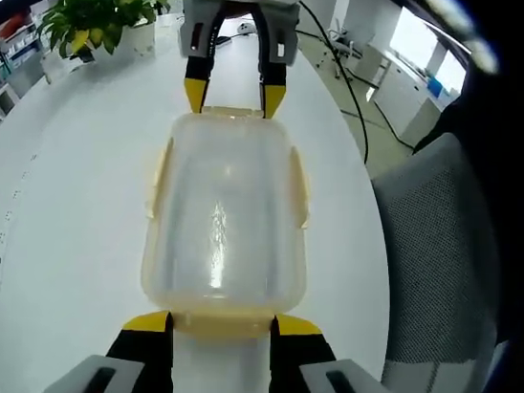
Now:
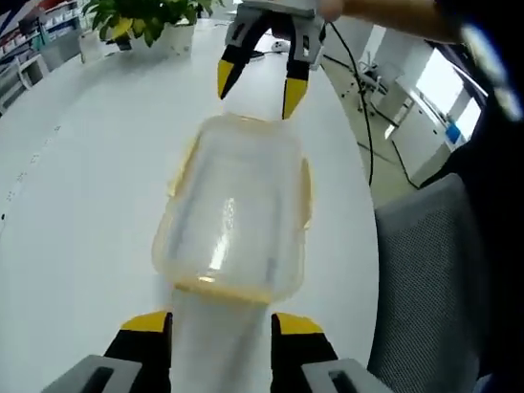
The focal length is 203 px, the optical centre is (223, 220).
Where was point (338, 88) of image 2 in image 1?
[312, 59]
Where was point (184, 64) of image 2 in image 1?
[149, 64]
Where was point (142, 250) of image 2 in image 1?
[134, 281]
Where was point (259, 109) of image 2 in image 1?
[233, 98]
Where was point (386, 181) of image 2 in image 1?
[377, 146]
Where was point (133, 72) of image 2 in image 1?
[97, 83]
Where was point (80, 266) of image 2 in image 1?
[78, 306]
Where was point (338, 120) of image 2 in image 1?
[322, 95]
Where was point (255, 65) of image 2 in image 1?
[223, 51]
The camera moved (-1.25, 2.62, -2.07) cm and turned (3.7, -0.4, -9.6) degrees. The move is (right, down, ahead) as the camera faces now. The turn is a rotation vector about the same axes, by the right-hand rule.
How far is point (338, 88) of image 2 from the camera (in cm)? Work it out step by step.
Match in image 1: (312, 59)
Lens distortion: too large to triangulate
Depth ≈ 249.2 cm
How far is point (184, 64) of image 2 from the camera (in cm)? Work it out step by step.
Match in image 1: (149, 64)
Lens distortion: too large to triangulate
Depth ≈ 41.7 cm
